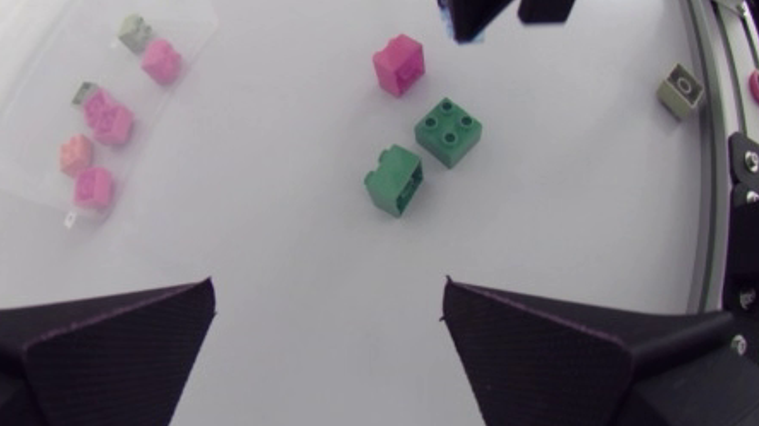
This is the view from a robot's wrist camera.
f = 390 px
<question>Would you mind estimating how wide the small green brick near (448, 130) is (centimeters)? Answer in JSON.</question>
<answer>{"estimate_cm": 3.4}</answer>
<question>How far back from the lens is the pink brick near (399, 62) (centimeters)? Answer in JSON.</question>
<answer>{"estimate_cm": 24.4}</answer>
<question>The small green brick near (448, 130) is how far from the camera (centimeters)? Answer in JSON.</question>
<answer>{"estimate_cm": 22.6}</answer>
